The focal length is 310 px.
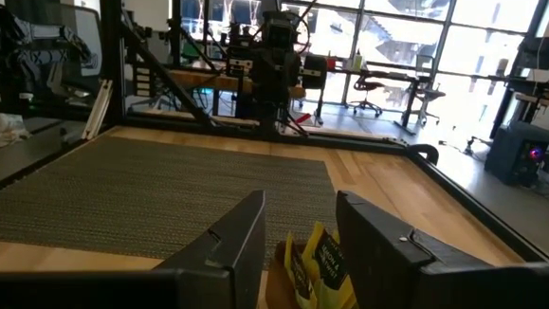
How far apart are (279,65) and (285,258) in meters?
0.383

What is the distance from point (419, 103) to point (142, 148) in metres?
4.652

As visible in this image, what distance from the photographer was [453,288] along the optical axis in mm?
49

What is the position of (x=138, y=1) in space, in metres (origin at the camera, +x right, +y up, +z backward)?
(-1.564, 1.768, -3.571)

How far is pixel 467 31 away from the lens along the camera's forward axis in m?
4.094

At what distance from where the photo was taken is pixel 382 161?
726mm

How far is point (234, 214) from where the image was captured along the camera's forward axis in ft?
0.276

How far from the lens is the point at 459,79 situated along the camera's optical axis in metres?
4.271

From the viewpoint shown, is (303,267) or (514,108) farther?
(514,108)

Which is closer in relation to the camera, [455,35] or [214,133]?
[214,133]

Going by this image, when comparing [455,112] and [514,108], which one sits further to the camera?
[455,112]

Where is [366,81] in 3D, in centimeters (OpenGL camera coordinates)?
(135.8, 107.0, -455.9)

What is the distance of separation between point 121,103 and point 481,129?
4.608 m

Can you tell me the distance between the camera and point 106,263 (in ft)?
1.056

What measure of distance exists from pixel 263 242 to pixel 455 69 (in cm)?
501.4

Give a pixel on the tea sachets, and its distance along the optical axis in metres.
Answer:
(320,261), 0.260 metres

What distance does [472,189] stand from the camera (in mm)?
2852

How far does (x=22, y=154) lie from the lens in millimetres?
2010
